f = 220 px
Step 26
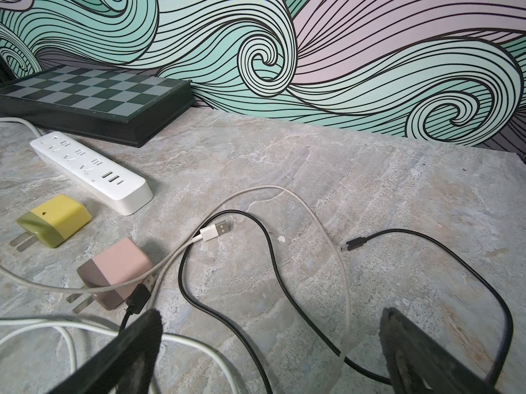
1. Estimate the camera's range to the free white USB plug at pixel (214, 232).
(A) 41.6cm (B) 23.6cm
(B) 23.6cm
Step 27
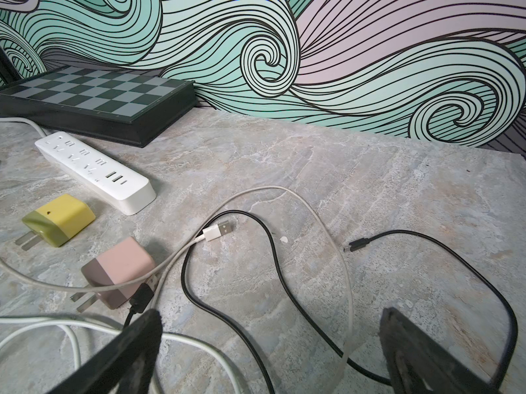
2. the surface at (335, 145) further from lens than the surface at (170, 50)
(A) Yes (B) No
(B) No
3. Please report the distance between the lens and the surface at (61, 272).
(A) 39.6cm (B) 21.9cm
(B) 21.9cm
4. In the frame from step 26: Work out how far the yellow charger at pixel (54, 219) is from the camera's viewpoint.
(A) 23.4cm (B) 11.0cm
(A) 23.4cm
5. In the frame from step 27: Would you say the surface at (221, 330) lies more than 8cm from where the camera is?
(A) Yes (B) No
(A) Yes
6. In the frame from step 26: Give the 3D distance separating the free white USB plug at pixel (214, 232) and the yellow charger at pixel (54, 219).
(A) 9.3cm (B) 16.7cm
(B) 16.7cm
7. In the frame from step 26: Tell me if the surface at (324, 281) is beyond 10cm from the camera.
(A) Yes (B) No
(A) Yes
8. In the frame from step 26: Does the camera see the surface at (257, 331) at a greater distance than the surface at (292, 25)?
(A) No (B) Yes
(A) No
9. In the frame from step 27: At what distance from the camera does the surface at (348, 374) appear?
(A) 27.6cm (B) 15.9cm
(B) 15.9cm
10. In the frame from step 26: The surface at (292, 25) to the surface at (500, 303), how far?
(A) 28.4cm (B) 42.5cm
(B) 42.5cm
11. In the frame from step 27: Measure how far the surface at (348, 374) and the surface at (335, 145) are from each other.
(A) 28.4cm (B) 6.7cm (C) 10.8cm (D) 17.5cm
(A) 28.4cm
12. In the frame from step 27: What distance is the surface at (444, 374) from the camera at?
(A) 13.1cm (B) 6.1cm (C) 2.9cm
(B) 6.1cm
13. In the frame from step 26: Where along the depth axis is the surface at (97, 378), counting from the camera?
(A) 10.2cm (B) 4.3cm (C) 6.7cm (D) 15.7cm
(C) 6.7cm
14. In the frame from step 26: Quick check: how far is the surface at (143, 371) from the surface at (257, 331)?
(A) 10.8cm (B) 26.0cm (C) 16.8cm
(A) 10.8cm
